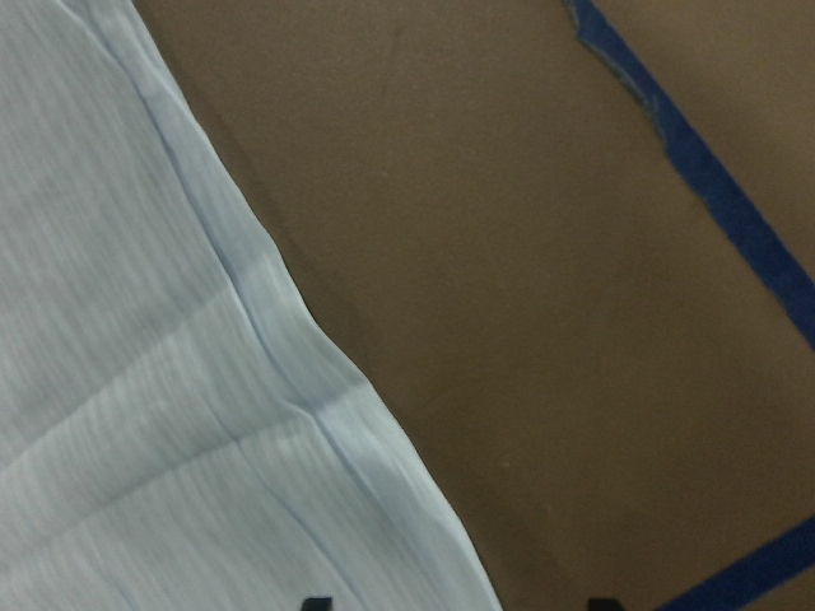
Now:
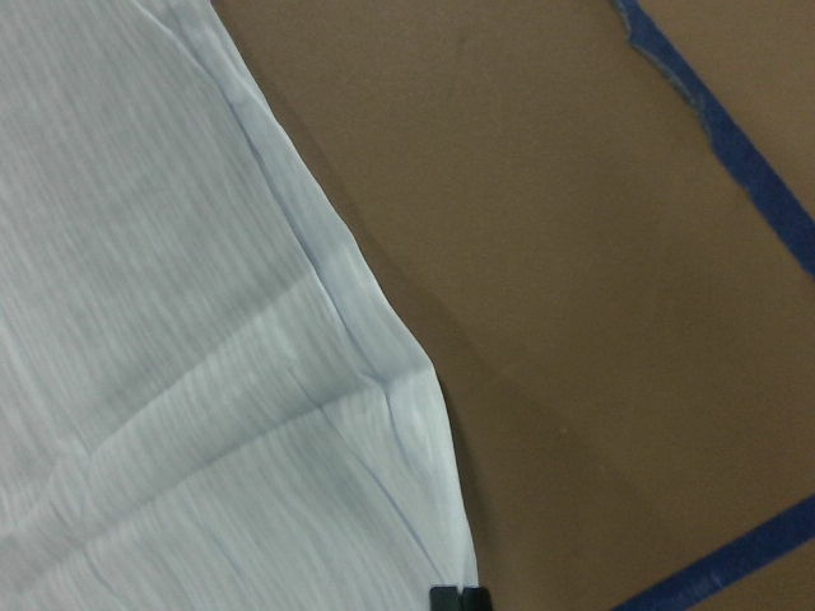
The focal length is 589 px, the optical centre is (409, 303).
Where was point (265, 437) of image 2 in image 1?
[175, 472]
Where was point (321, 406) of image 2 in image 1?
[238, 438]
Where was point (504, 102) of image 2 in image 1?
[443, 101]
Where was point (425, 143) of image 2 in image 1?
[357, 144]
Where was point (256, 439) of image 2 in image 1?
[165, 474]
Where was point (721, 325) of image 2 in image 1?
[677, 348]
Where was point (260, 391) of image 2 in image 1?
[170, 419]
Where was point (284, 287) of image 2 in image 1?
[200, 302]
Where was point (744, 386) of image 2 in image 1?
[702, 416]
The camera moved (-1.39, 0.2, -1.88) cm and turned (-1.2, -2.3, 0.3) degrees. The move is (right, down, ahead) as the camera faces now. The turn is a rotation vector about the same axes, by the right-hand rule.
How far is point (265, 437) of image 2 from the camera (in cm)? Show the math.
In image 1: (175, 472)
Lens distortion: small
With the camera's turn undone = (175, 472) rotated by (1.2, 2.3, -0.3) degrees = (204, 457)
Parallax in x = 204 − 265 = -61 px
Pixels from centre = 204 − 409 = -205 px
Depth = (focal length × move right − pixels from centre × move ahead) / parallax = (589 × (-1.39) − (-205) × (-1.88)) / (-61) = (-818.71 − 385.4) / (-61) = -1204.11 / (-61) = 19.7 cm
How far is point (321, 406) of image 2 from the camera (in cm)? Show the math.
In image 1: (238, 438)
Lens distortion: small
With the camera's turn undone = (238, 438) rotated by (1.2, 2.3, -0.3) degrees = (265, 425)
Parallax in x = 265 − 321 = -56 px
Pixels from centre = 265 − 409 = -144 px
Depth = (focal length × move right − pixels from centre × move ahead) / parallax = (589 × (-1.39) − (-144) × (-1.88)) / (-56) = (-818.71 − 270.72) / (-56) = -1089.43 / (-56) = 19.5 cm
